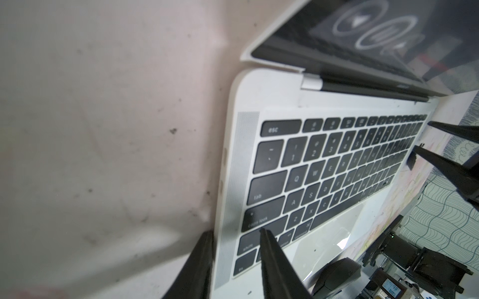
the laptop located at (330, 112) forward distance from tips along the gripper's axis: 2.7 cm.
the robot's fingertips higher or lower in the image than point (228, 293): Higher.
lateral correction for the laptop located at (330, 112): Right.
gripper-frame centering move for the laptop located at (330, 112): 5.1 cm to the right, then 6.2 cm up.
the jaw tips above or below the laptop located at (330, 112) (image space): Below.
